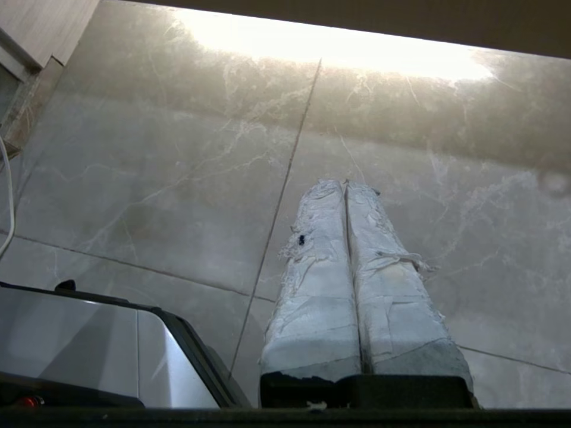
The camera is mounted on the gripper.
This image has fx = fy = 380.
lens-to-pixel 277,47 distance: 0.830 meters
Euclidean pixel 277,47–pixel 210,156: 0.286 meters
pixel 342,150 camera depth: 0.726 meters
